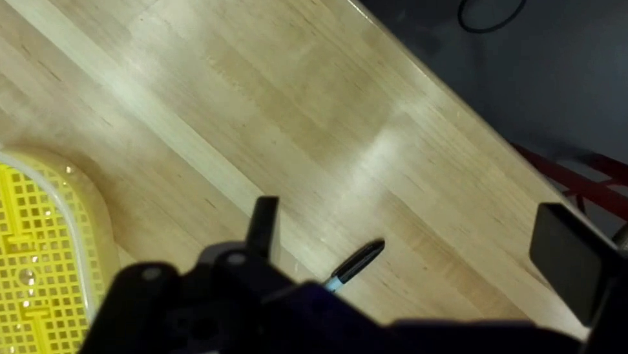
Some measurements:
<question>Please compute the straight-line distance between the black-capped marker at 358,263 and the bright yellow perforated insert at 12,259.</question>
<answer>12.7in.</answer>
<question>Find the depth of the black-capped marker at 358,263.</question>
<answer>16.7in.</answer>
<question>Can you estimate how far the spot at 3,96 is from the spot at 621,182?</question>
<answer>52.0in.</answer>
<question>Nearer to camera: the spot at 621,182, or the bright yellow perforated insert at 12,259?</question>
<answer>The bright yellow perforated insert at 12,259.</answer>
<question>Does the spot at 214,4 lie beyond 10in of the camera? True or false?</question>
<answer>True.</answer>
